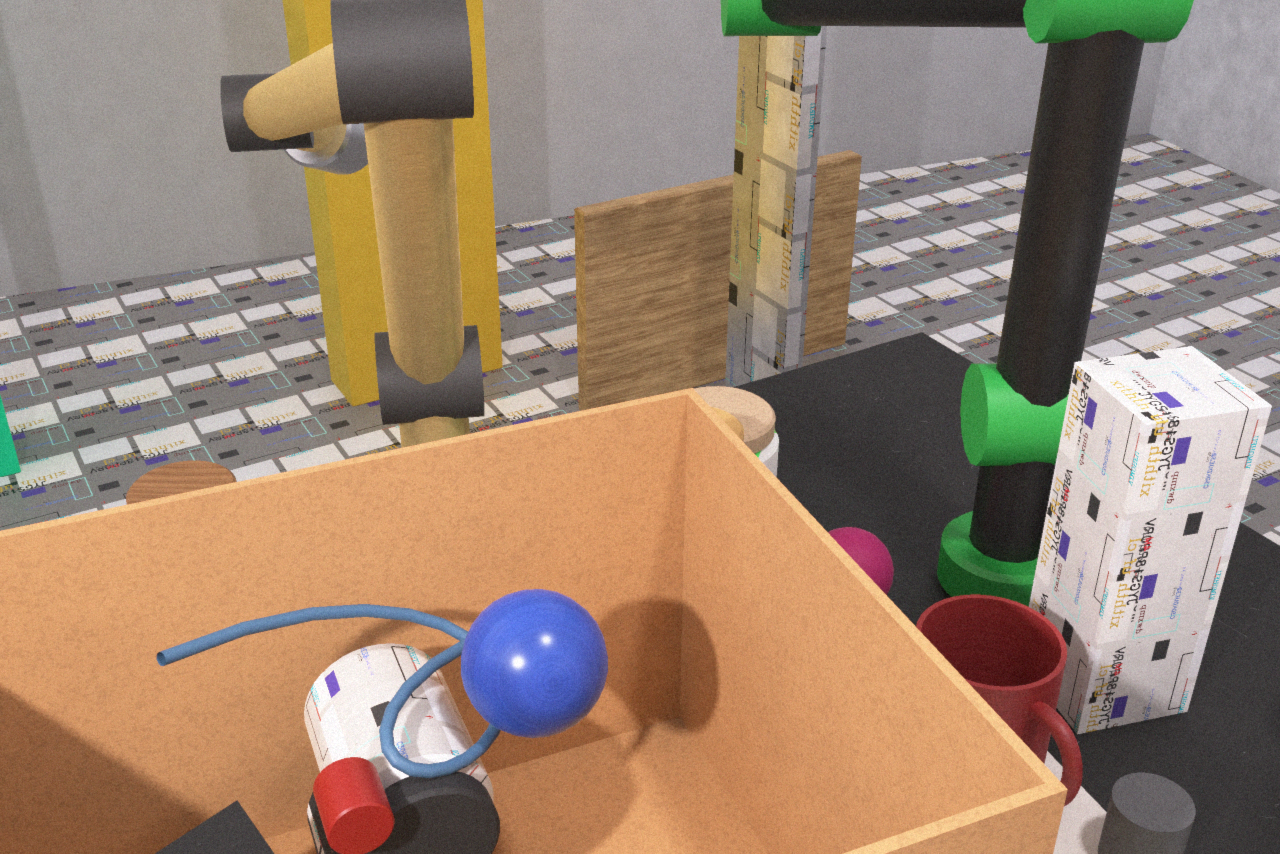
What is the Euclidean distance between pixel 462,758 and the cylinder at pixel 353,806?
about 0.058 m
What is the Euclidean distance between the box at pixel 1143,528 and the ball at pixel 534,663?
about 0.351 m
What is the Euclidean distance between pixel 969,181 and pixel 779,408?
about 2.902 m
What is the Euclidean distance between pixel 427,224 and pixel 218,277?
about 2.653 m
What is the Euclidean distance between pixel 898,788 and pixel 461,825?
about 0.184 m
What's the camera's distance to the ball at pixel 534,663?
about 0.566 m
